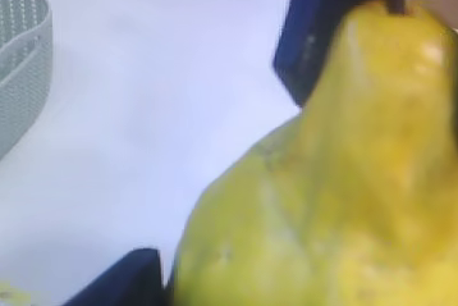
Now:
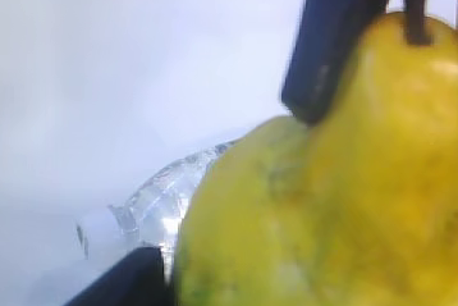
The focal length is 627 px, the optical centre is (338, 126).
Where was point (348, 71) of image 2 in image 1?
moved
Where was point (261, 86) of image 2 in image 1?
hidden
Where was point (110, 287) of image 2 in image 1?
on the gripper
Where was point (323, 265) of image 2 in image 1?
moved
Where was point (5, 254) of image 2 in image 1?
out of view
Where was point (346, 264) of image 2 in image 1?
moved
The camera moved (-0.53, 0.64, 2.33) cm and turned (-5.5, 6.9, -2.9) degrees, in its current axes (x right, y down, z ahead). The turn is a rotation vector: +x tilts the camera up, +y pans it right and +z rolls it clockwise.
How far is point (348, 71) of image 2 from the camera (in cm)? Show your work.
Match in image 1: it moved, so can't triangulate
Depth by eye ~ 9.0 cm
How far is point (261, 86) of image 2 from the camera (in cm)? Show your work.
Match in image 1: hidden, so can't triangulate
Depth by eye ~ 49.7 cm
